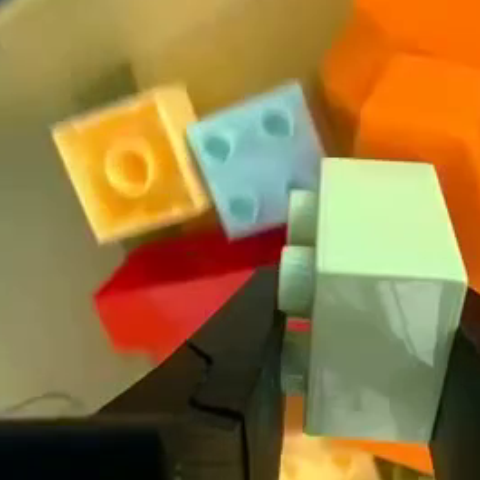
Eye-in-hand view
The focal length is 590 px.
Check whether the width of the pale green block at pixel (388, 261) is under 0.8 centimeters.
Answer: no
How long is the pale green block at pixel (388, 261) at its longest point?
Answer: roughly 4.3 centimeters
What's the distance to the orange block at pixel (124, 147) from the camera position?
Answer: roughly 15.0 centimeters
